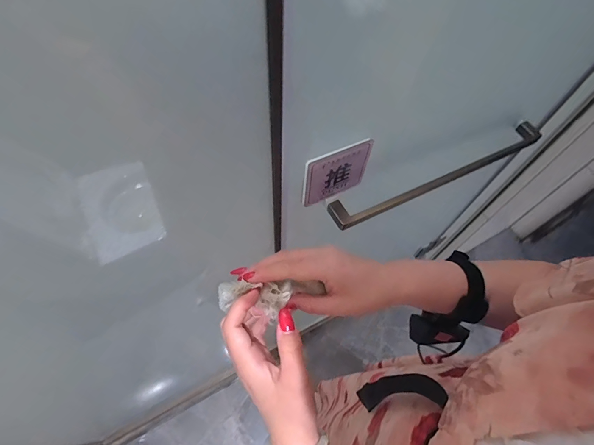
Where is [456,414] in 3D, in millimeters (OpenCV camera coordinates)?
(117, 141, 237)

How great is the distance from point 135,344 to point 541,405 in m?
1.326

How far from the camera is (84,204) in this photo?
1.107 metres

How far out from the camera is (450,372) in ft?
1.318

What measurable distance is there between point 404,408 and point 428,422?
0.130ft

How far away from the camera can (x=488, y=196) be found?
1.057 meters

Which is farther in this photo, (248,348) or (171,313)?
(171,313)

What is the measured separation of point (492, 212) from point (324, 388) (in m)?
0.790

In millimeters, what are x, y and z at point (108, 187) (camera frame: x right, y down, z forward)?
(-631, -115, 1171)

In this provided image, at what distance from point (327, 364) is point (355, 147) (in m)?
1.122

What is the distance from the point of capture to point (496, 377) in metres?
0.230

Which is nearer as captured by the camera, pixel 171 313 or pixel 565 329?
pixel 565 329

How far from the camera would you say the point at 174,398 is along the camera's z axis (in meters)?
1.246

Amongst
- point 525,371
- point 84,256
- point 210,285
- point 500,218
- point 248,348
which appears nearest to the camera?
point 525,371

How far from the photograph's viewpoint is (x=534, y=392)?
0.202 meters

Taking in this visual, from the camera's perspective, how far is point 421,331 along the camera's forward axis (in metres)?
0.385

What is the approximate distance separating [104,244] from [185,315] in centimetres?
42.3

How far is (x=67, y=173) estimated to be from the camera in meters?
1.074

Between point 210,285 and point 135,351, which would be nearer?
point 135,351

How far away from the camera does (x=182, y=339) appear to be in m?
1.343

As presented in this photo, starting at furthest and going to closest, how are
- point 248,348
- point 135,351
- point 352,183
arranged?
point 135,351
point 352,183
point 248,348

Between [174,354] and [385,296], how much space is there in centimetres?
121.9

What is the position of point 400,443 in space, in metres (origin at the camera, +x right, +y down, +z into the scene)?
(0.110, 0.237, 0.347)
